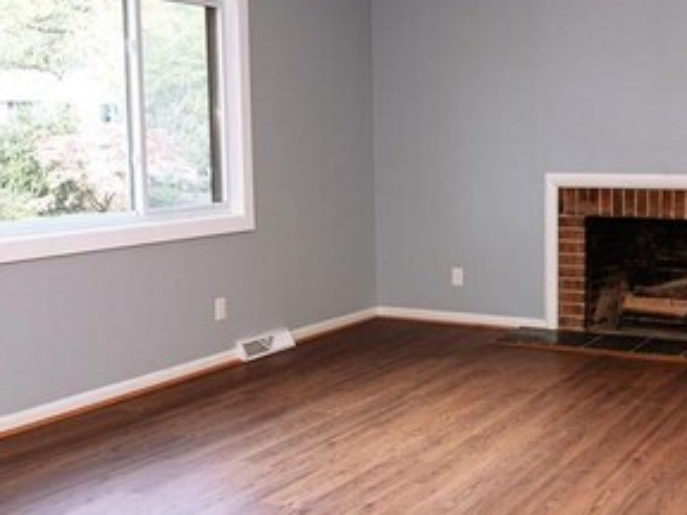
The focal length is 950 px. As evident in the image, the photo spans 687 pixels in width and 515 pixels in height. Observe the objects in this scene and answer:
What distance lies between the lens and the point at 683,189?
5.49 metres

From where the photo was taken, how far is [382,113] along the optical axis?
6560 millimetres

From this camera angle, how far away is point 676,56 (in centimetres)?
544

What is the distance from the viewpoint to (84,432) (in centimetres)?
430

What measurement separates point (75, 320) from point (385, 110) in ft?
9.17

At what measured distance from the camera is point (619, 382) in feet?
15.7

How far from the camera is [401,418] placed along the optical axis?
14.2 feet

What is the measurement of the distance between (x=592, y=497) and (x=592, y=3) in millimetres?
3460

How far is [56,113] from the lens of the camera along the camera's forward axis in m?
4.62

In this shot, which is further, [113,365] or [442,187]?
[442,187]

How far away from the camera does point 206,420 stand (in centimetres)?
440

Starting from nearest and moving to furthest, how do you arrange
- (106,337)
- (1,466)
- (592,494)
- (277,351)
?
(592,494)
(1,466)
(106,337)
(277,351)

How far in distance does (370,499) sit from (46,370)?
183cm

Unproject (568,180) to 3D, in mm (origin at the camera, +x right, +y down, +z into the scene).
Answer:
(1421, -489, 5883)

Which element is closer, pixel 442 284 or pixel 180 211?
pixel 180 211

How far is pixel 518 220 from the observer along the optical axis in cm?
610

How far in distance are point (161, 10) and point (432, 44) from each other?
1962 mm

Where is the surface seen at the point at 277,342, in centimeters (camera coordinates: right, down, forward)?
(-37, 50, 572)

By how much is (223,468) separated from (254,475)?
0.52ft

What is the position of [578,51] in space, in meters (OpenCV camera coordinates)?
(1.46, -1.28, 5.77)

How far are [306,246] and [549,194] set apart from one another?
157 centimetres

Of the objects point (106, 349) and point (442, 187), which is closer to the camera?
point (106, 349)

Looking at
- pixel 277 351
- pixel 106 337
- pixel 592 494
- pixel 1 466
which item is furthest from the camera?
pixel 277 351
